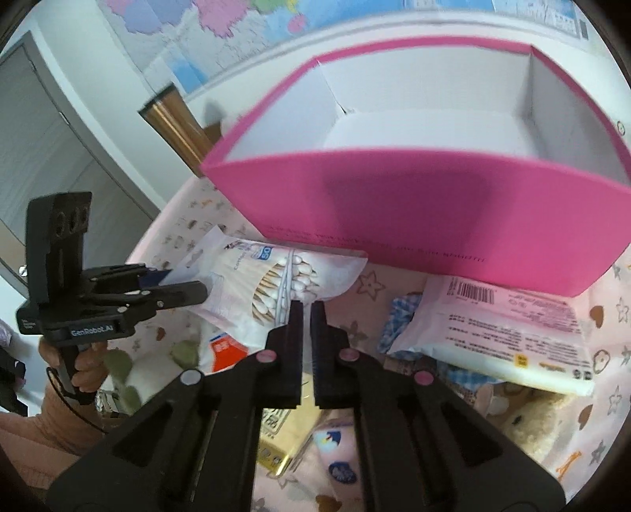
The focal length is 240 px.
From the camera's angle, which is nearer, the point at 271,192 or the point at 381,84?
the point at 271,192

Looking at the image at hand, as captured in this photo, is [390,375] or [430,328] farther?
[430,328]

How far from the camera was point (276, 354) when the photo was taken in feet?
0.251

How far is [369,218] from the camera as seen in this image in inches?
5.11

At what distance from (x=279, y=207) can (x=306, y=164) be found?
0.055m

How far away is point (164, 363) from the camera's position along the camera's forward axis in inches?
6.56

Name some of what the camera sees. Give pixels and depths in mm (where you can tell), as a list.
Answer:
- pale pink pack (508, 327)
- pink box (415, 205): 104 mm

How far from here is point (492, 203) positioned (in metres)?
0.078

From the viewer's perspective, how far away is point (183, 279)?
192 mm

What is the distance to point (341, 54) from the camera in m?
0.237

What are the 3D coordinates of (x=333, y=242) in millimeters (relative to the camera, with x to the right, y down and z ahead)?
(20, -4, 175)

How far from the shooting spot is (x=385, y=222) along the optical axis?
0.126 meters

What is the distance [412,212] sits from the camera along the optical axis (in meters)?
0.109

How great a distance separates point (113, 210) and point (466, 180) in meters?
1.460

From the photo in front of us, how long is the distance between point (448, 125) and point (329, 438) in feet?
1.027

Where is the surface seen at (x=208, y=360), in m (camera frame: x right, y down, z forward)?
(-0.077, 0.089, 0.166)

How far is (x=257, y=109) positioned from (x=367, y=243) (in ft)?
0.543

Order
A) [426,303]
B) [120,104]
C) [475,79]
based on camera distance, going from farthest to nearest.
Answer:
[120,104], [475,79], [426,303]
